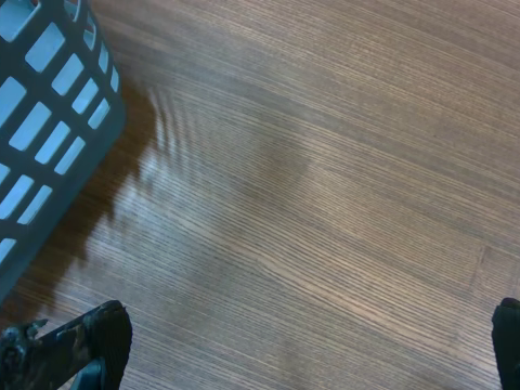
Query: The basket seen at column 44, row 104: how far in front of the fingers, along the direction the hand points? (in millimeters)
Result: Approx. 117 millimeters
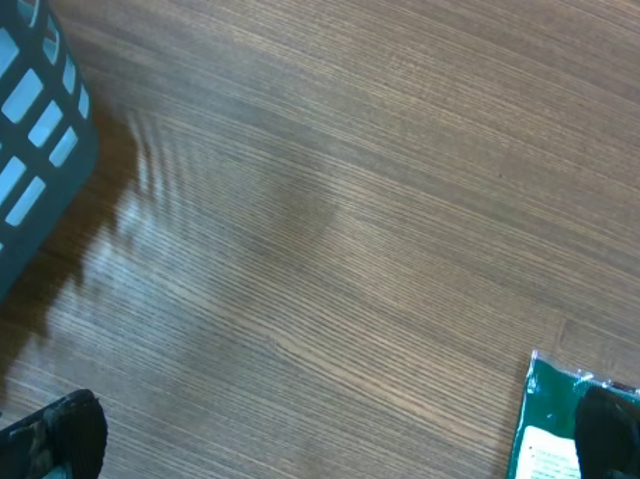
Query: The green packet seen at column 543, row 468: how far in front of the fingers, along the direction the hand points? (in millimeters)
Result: Approx. 108 millimeters
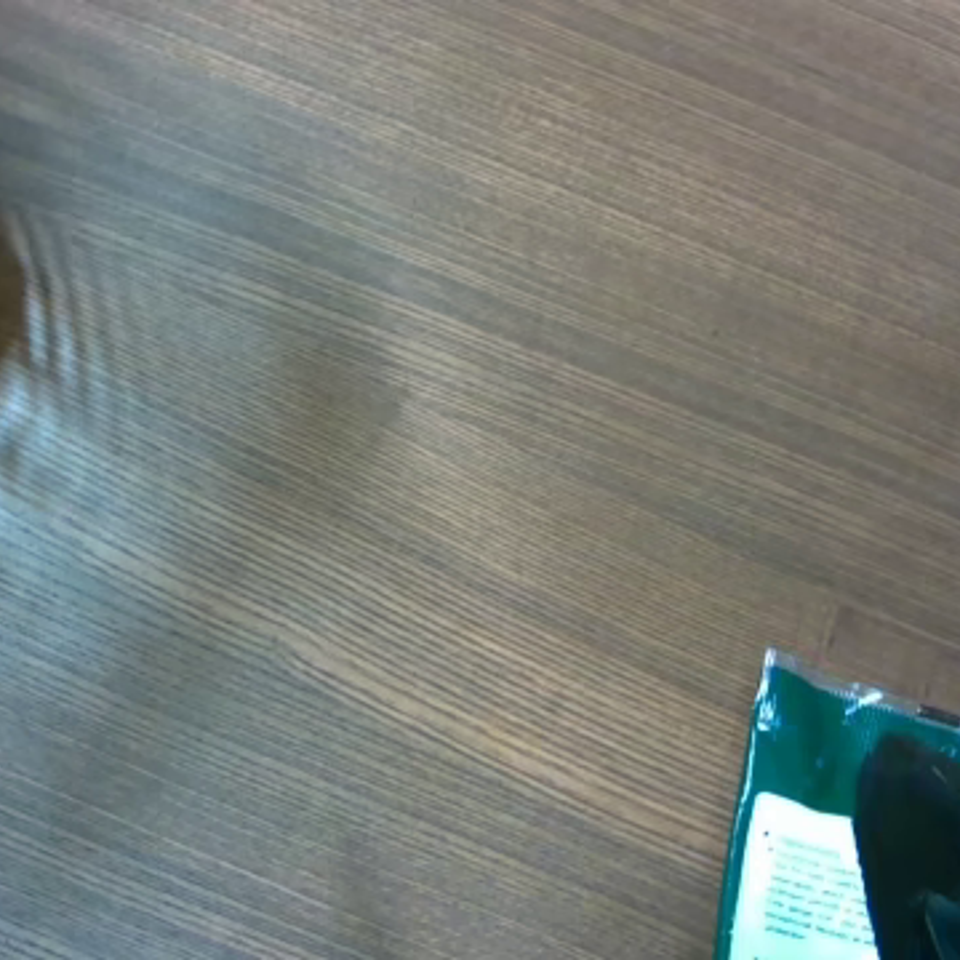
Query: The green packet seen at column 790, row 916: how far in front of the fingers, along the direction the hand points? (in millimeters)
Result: Approx. 103 millimeters
